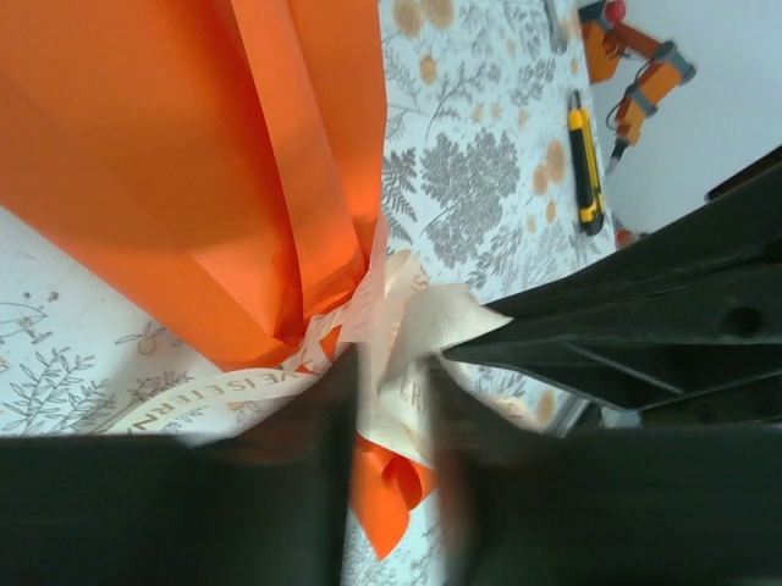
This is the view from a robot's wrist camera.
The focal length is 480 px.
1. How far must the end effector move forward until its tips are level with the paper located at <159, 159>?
Roughly 5.3 centimeters ahead of the tips.
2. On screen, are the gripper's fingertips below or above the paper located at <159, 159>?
The gripper's fingertips appear below the paper located at <159, 159> in the picture.
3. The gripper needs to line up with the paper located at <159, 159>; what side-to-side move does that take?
Roughly 7.7 centimeters left.
